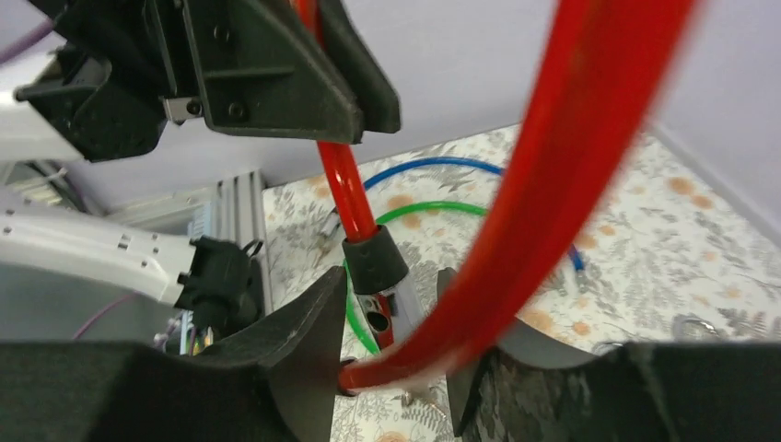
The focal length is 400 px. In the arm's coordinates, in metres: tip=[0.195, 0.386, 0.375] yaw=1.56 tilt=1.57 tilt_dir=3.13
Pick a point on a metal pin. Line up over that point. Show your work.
Metal pin: pixel (378, 318)
Spot straight below the gripper: (393, 280)
Error right in the picture ≈ -0.007 m
Error up in the picture ≈ -0.008 m
Picture right, in the arm's axes = (cos(yaw), sin(yaw)) = (cos(1.56), sin(1.56)) = (0.011, 1.000)
Picture up, in the arm's axes = (-sin(yaw), cos(yaw)) = (-1.000, 0.011)
Move = error right * picture right + error up * picture up = -0.007 * (0.011, 1.000) + (-0.008) * (-1.000, 0.011) = (0.008, -0.007) m
Goal = tip + move = (0.195, 0.386) + (0.008, -0.007) = (0.203, 0.379) m
Length of the move = sqrt(0.008^2 + (-0.007)^2) = 0.011 m
Lined up to begin with (within 0.02 m)? 0.011 < 0.02, so yes
